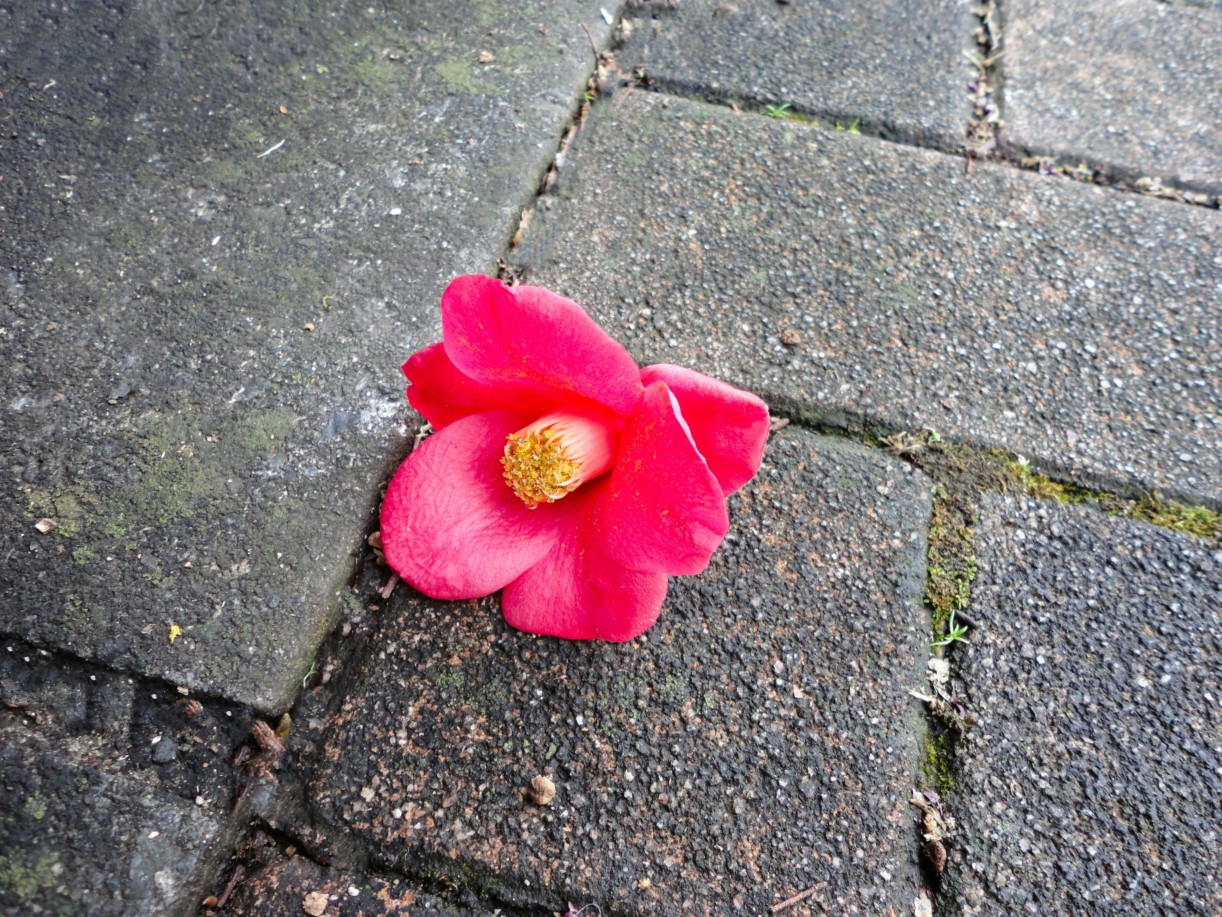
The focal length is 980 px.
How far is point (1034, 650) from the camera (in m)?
0.219
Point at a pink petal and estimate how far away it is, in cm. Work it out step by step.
Location: (534, 343)
Edges: (441, 303), (639, 387)
Apparent size = √((639 - 441)² + (387 - 303)²) = 215 px
Actual size ≈ 4.0 cm
Distance from the camera = focal length × actual size / apparent size = 980 × 4.0 / 215 = 18.2 cm
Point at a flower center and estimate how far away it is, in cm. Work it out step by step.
Location: (558, 454)
Edges: (505, 482), (615, 426)
Apparent size = √((615 - 505)² + (482 - 426)²) = 123 px
Actual size ≈ 2.4 cm
Distance from the camera = focal length × actual size / apparent size = 980 × 2.4 / 123 = 19.1 cm
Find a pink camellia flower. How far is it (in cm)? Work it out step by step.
Location: (561, 465)
Edges: (407, 395), (726, 527)
Apparent size = √((726 - 407)² + (527 - 395)²) = 345 px
Actual size ≈ 6.7 cm
Distance from the camera = focal length × actual size / apparent size = 980 × 6.7 / 345 = 19.0 cm
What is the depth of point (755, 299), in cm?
27.1
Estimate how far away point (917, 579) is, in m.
0.226
